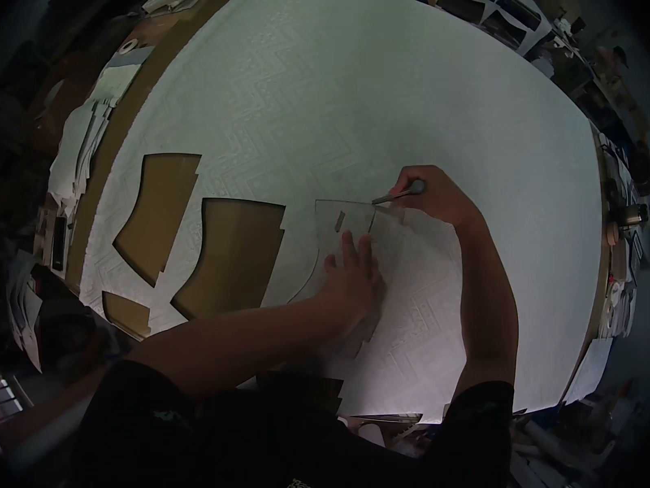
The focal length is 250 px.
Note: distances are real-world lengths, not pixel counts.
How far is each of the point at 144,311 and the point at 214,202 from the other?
276 millimetres

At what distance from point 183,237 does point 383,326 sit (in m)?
0.404

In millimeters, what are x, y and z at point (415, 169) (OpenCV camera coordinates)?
(137, -110, 345)

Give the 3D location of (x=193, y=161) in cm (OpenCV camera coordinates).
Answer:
(-26.2, -16.4, 42.8)

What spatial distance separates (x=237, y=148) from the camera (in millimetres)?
434

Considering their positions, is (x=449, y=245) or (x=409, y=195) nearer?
(x=409, y=195)

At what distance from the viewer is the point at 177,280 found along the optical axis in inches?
16.26

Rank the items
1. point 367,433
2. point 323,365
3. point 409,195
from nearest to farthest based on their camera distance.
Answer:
point 409,195 → point 323,365 → point 367,433

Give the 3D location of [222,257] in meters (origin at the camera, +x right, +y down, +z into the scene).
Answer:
(-0.182, 0.024, 0.419)

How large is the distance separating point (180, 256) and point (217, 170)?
0.586 ft

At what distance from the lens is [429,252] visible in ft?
1.414

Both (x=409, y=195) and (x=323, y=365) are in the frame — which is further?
(x=323, y=365)

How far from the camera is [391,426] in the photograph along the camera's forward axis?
1.220m

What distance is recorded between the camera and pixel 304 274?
1.373 ft

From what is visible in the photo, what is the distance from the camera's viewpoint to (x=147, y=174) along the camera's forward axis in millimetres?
426

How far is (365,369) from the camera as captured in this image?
16.37 inches

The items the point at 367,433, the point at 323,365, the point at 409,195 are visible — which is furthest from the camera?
the point at 367,433

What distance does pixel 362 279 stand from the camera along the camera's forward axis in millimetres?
364

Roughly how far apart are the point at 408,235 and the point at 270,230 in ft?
0.804

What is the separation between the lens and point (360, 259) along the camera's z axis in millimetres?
399

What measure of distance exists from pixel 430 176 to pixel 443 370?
37.6 centimetres

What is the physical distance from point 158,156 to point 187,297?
0.308m
